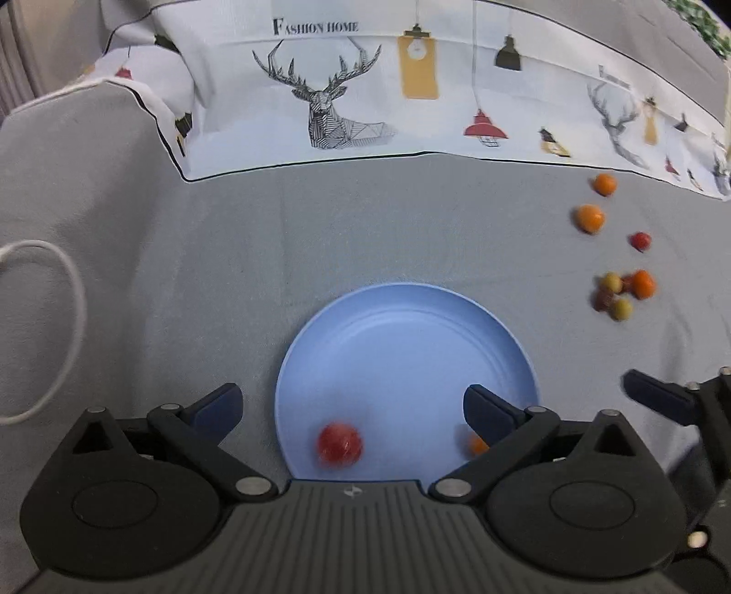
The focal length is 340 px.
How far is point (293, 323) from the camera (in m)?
0.282
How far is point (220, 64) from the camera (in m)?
0.356
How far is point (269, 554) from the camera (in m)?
0.041
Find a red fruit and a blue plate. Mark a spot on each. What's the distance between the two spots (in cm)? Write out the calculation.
Red fruit: pixel (340, 445), depth ≈ 20.7 cm
Blue plate: pixel (411, 329), depth ≈ 27.5 cm
Gap in the image plane ≈ 9.0 cm
Depth gap = 27.5 − 20.7 = 6.8 cm
Straight-line distance = √(gap in the image plane² + depth gap²) = √(9.0² + 6.8²) = 11.3 cm
